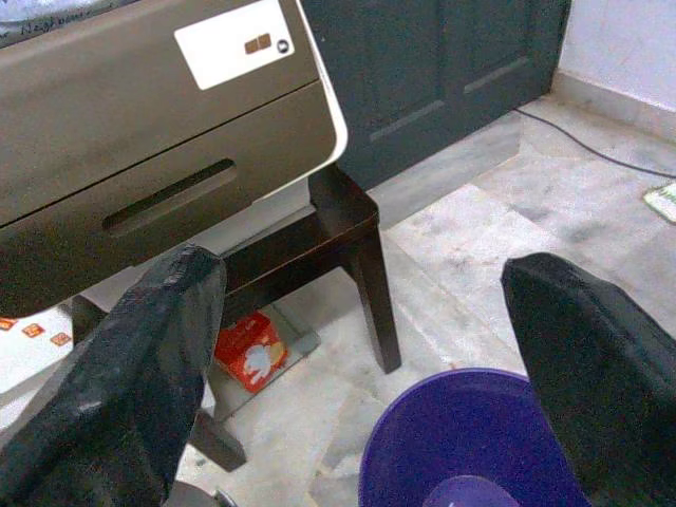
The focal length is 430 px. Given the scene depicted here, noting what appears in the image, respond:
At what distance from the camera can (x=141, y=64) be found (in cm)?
34.9

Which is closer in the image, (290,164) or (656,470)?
(656,470)

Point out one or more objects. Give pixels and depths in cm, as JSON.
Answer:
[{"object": "brown cabinet", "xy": [158, 116], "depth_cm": 36.5}, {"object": "small red packet", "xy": [252, 353], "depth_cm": 73.7}]

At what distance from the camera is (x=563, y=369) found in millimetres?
80

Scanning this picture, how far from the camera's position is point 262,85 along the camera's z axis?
1.289 ft

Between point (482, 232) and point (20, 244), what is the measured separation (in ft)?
2.879

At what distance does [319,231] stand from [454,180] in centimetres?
71.8

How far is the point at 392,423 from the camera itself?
0.473 metres

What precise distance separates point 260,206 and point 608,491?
0.443m

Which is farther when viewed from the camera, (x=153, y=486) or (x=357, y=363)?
(x=357, y=363)

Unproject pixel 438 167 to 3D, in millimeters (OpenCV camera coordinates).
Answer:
(280, -230, 1189)

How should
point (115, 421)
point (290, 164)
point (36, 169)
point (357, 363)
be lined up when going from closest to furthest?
point (115, 421) → point (36, 169) → point (290, 164) → point (357, 363)

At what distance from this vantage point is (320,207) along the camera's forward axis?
546 millimetres

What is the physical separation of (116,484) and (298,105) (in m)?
0.397

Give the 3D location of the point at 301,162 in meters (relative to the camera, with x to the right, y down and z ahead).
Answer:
(-0.037, -0.091, 0.443)

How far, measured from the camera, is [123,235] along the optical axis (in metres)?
0.388

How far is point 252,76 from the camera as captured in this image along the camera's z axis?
38.6cm

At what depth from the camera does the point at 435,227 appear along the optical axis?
1047 millimetres
